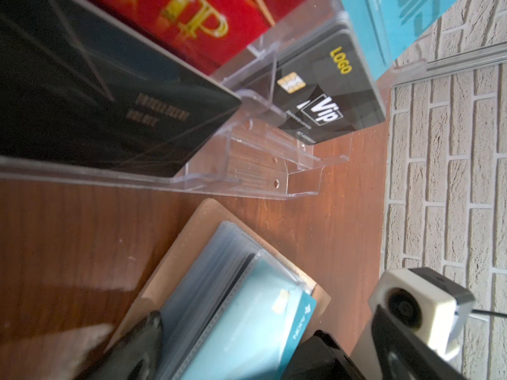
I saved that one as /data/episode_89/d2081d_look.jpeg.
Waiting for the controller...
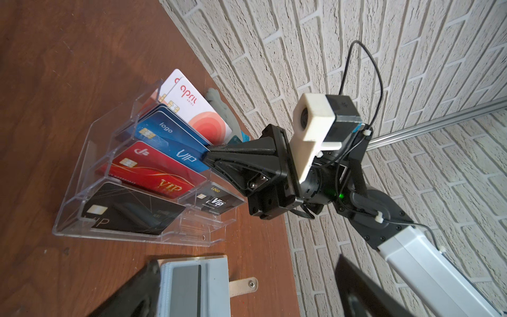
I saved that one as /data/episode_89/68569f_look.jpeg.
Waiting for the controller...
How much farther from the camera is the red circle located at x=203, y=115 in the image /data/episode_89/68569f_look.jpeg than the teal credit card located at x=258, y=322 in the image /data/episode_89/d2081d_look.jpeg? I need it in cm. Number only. 9.4
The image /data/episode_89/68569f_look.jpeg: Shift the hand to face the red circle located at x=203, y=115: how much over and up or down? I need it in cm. left 4.7 and up 4.6
